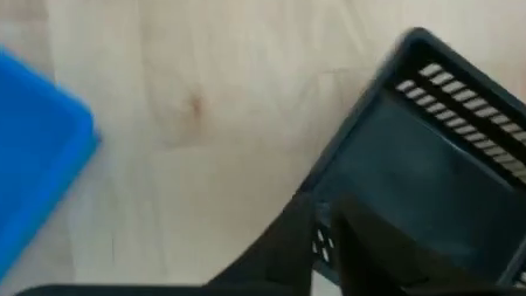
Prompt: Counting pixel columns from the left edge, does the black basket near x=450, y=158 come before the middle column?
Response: no

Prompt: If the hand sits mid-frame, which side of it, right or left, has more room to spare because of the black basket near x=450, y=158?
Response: left

